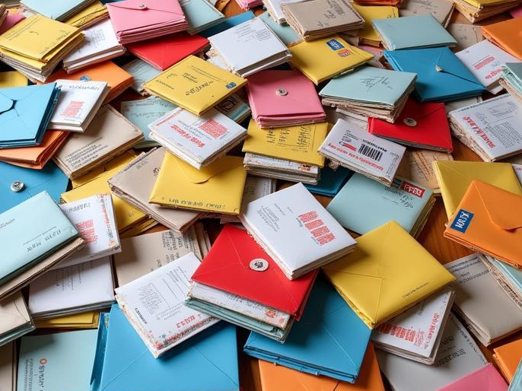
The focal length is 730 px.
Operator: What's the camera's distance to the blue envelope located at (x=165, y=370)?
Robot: 790 millimeters
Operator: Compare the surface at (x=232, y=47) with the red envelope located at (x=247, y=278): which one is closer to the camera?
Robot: The red envelope located at (x=247, y=278)
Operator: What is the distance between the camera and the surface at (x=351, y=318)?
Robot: 834 millimeters
